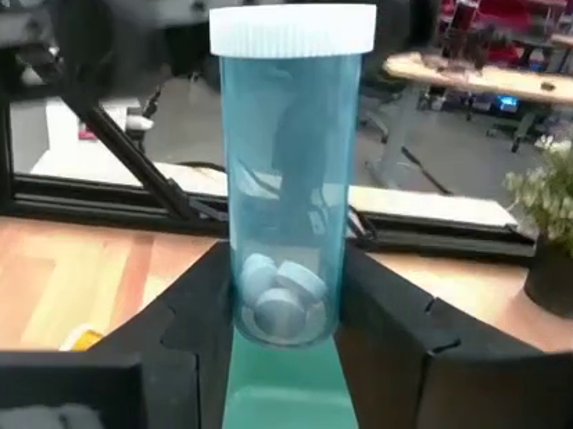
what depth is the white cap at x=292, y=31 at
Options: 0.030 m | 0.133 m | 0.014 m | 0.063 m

0.063 m

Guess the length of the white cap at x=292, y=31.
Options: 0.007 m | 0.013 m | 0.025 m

0.025 m

